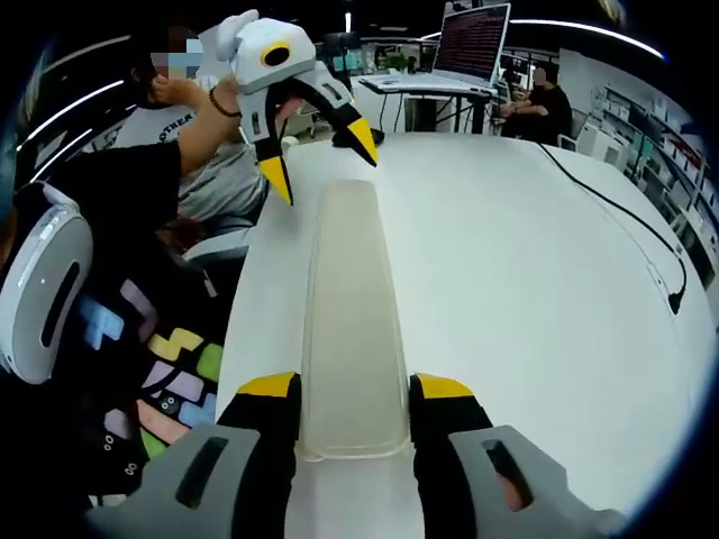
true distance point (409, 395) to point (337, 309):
0.06m.
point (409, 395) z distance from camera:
0.10m.
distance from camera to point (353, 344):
0.12m.
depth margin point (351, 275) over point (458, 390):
0.07m.
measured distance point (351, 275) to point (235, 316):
0.11m.
